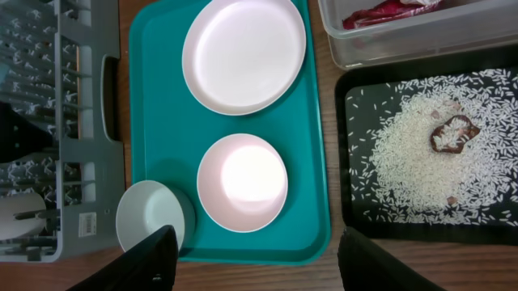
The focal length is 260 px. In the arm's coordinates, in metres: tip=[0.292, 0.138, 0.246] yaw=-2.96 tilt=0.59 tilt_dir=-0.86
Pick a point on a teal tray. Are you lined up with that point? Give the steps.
Teal tray: pixel (176, 128)
Going straight down, the gripper lands at: (321, 186)
Offset right in the picture ≈ -0.223 m
Offset up in the picture ≈ 0.083 m
Picture right, in the arm's axes = (cos(yaw), sin(yaw)) = (cos(-2.96), sin(-2.96)) = (-0.984, -0.181)
Picture up, in the arm's axes = (-sin(yaw), cos(yaw)) = (0.181, -0.984)
Move = offset right * picture right + offset up * picture up = -0.223 * (-0.984, -0.181) + 0.083 * (0.181, -0.984) = (0.234, -0.041) m
Target = tip + move = (0.292, 0.138) + (0.234, -0.041) = (0.526, 0.097) m
Distance to move = sqrt(0.234^2 + (-0.041)^2) = 0.238 m
Lined up (within 0.02 m)? 0.238 >= 0.02, so no
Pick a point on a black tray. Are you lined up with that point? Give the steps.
Black tray: pixel (468, 61)
Going straight down, the gripper lands at: (321, 186)
Offset right in the picture ≈ 0.159 m
Offset up in the picture ≈ 0.143 m
Picture right, in the arm's axes = (cos(yaw), sin(yaw)) = (cos(-2.96), sin(-2.96)) = (-0.984, -0.181)
Picture up, in the arm's axes = (-sin(yaw), cos(yaw)) = (0.181, -0.984)
Move = offset right * picture right + offset up * picture up = 0.159 * (-0.984, -0.181) + 0.143 * (0.181, -0.984) = (-0.131, -0.169) m
Target = tip + move = (0.292, 0.138) + (-0.131, -0.169) = (0.161, -0.031) m
Distance to move = sqrt((-0.131)^2 + (-0.169)^2) = 0.214 m
Lined up (within 0.02 m)? 0.214 >= 0.02, so no
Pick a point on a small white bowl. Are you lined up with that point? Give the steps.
Small white bowl: pixel (241, 170)
Going straight down, the gripper lands at: (321, 186)
Offset right in the picture ≈ -0.104 m
Offset up in the picture ≈ 0.019 m
Picture right, in the arm's axes = (cos(yaw), sin(yaw)) = (cos(-2.96), sin(-2.96)) = (-0.984, -0.181)
Picture up, in the arm's axes = (-sin(yaw), cos(yaw)) = (0.181, -0.984)
Move = offset right * picture right + offset up * picture up = -0.104 * (-0.984, -0.181) + 0.019 * (0.181, -0.984) = (0.106, 0.000) m
Target = tip + move = (0.292, 0.138) + (0.106, 0.000) = (0.398, 0.138) m
Distance to move = sqrt(0.106^2 + 0.000^2) = 0.106 m
Lined up (within 0.02 m)? 0.106 >= 0.02, so no
